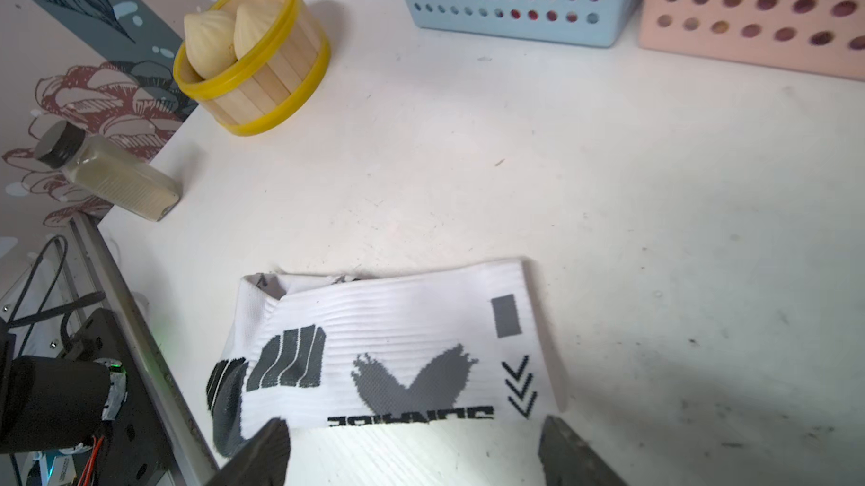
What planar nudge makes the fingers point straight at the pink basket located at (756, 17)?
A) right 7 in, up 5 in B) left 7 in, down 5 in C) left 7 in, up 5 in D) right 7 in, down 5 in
A) right 7 in, up 5 in
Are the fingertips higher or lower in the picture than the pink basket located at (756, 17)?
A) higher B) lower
B) lower
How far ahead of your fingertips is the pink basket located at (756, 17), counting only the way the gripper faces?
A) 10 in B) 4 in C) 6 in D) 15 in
C) 6 in
